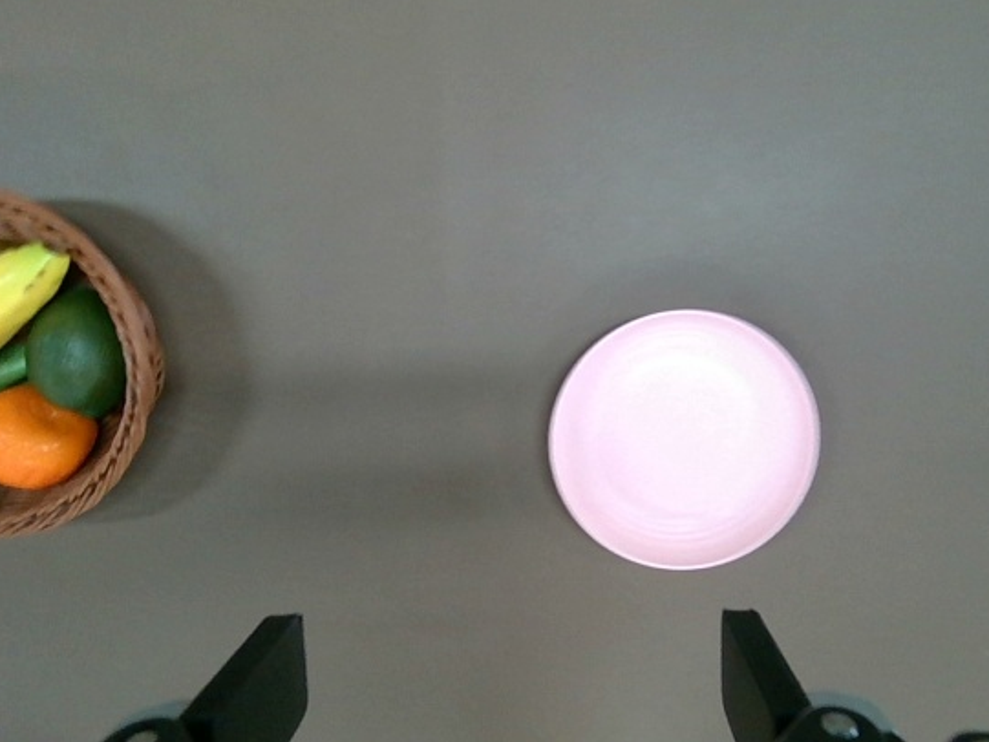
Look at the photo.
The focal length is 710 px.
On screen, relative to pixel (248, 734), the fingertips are higher.
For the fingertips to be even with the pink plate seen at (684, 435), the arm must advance 37.1 centimeters.
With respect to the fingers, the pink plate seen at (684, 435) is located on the right.
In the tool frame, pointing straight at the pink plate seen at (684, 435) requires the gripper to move down.
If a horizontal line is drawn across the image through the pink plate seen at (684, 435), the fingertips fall below it.
